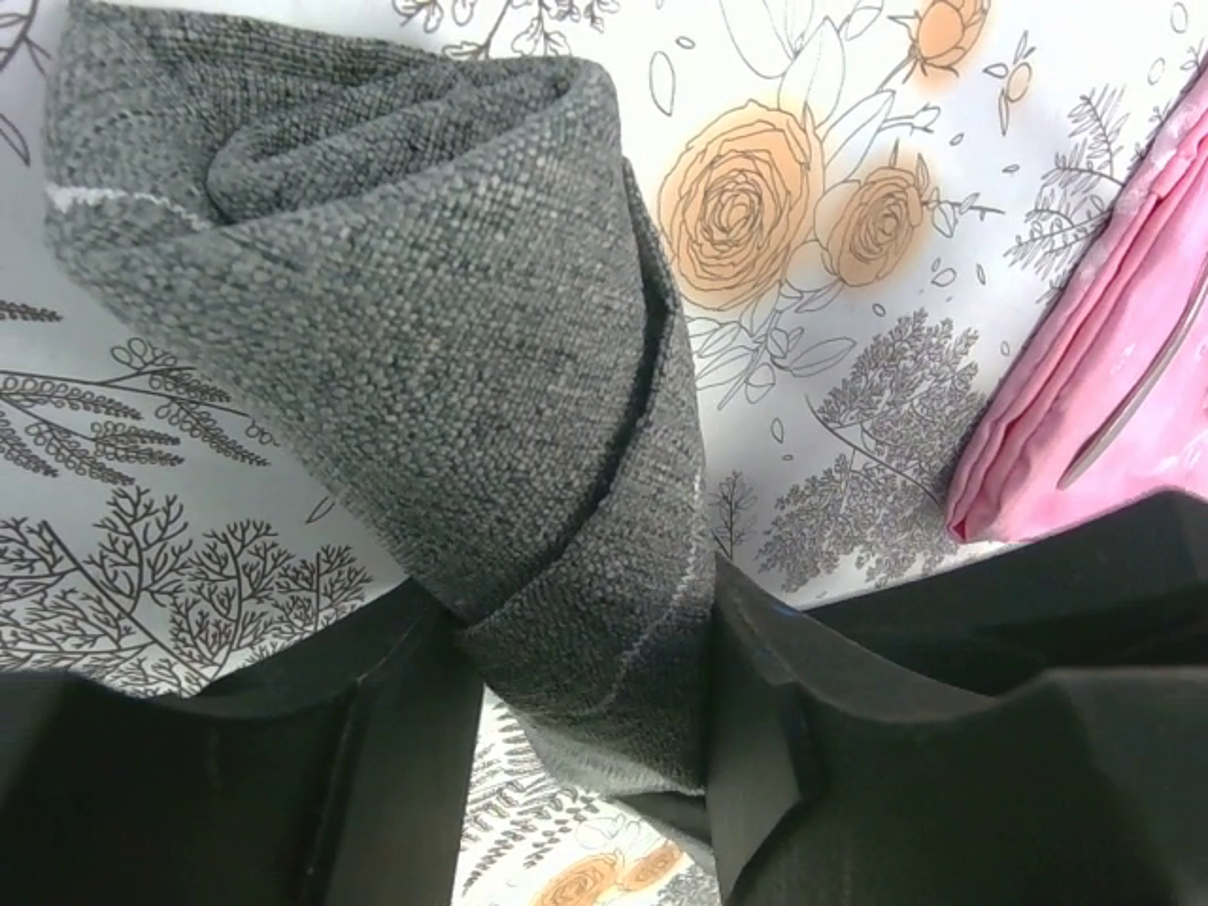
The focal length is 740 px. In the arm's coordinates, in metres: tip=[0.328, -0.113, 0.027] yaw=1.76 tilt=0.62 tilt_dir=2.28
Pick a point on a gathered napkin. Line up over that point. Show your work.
Gathered napkin: pixel (397, 240)
Going straight down, the gripper lands at: (554, 518)
Offset right in the picture ≈ -0.037 m
Offset up in the picture ≈ 0.075 m
Picture right, in the arm's axes = (cos(yaw), sin(yaw)) = (cos(1.76), sin(1.76)) = (-0.188, 0.982)
Picture up, in the arm's axes = (-sin(yaw), cos(yaw)) = (-0.982, -0.188)
Move = offset right × picture right + offset up × picture up = -0.037 × (-0.188, 0.982) + 0.075 × (-0.982, -0.188) = (-0.067, -0.050) m
Goal = tip + move = (0.328, -0.113) + (-0.067, -0.050) = (0.261, -0.163) m
Length of the move = √((-0.067)² + (-0.050)²) = 0.084 m
Lined up to begin with (within 0.02 m)? 0.084 ≥ 0.02, so no
